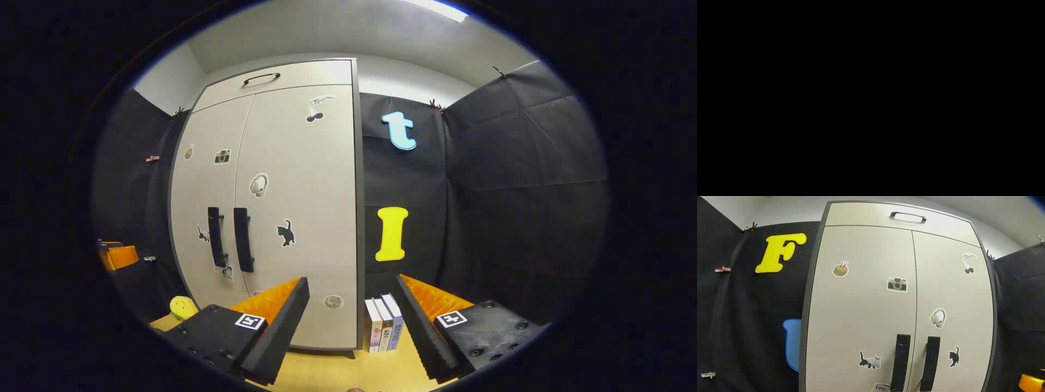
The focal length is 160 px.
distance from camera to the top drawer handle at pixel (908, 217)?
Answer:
47.0 cm
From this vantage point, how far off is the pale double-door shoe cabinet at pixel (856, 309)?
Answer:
36.1 cm
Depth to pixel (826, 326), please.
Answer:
34.4 cm
